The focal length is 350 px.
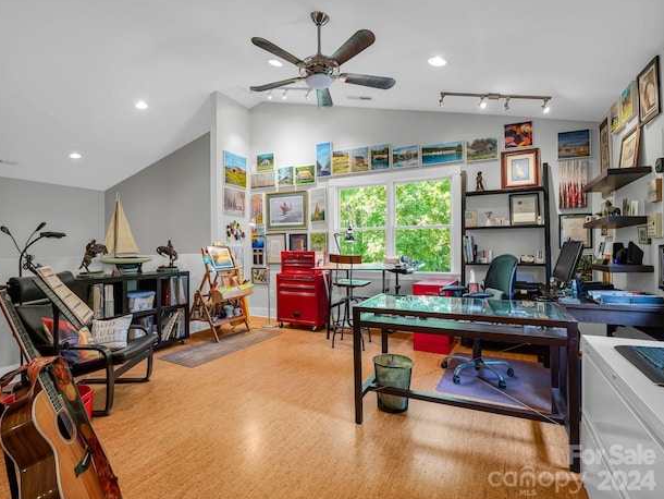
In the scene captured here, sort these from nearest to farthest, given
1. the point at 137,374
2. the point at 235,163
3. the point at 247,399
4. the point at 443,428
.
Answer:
the point at 443,428 → the point at 247,399 → the point at 137,374 → the point at 235,163

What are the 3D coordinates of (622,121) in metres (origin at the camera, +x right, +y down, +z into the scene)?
(2.63, -1.16, 3.17)

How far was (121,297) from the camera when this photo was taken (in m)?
3.86

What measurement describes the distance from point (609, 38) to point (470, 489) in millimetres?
2986

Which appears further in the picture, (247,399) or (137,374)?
(137,374)

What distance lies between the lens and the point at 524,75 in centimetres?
319

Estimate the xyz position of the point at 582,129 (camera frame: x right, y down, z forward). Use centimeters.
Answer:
(289, -138, 402)

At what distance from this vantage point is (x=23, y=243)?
615 centimetres

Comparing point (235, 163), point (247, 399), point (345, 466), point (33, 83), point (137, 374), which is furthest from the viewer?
point (235, 163)

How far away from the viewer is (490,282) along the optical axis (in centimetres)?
356

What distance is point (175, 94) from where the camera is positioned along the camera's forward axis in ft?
16.6

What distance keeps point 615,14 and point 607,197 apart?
1996 mm

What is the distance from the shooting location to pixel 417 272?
16.2 ft

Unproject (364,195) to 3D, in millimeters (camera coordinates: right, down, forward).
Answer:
(497, -833, 5411)

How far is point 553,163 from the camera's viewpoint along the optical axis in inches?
165

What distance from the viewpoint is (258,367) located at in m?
3.55

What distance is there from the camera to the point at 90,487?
1.31 metres

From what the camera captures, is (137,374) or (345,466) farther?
(137,374)

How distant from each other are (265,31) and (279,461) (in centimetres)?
368

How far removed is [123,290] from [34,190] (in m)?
4.26

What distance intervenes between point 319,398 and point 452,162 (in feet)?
11.5

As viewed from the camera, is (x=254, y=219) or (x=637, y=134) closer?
(x=637, y=134)

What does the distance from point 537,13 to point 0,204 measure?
25.8ft
